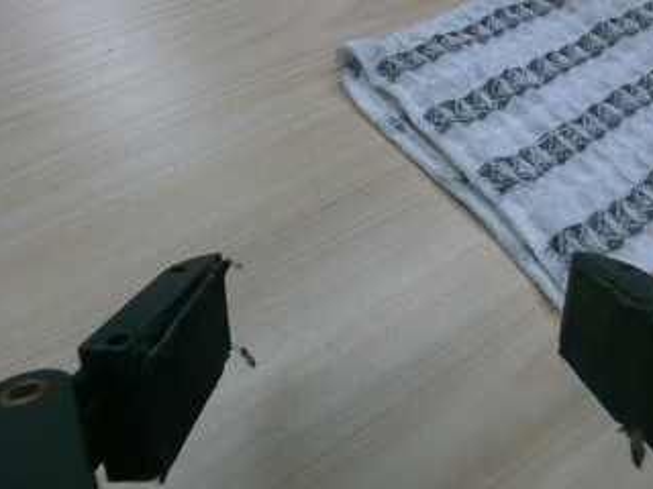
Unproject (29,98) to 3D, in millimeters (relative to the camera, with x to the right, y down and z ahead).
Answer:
(-124, -61, 193)

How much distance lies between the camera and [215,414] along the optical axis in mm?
120

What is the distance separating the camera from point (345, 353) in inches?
4.98

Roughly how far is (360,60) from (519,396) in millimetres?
140

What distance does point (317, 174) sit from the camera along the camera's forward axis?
6.39 inches

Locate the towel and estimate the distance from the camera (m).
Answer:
[584,133], 0.165 m

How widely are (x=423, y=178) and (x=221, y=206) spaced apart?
72 mm

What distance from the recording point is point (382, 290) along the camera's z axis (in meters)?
0.136

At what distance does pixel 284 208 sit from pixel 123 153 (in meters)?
0.069

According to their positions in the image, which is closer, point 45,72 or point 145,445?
point 145,445

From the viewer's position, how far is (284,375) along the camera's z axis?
124mm

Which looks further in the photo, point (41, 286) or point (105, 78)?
point (105, 78)

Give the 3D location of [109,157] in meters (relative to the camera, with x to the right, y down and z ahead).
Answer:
(-0.082, -0.033, 0.173)

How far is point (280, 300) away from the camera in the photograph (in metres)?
0.137

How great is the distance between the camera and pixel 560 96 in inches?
6.94

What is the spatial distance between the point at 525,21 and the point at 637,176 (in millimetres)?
99

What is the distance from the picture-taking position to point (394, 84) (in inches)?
7.10

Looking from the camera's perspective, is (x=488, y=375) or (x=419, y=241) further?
(x=419, y=241)
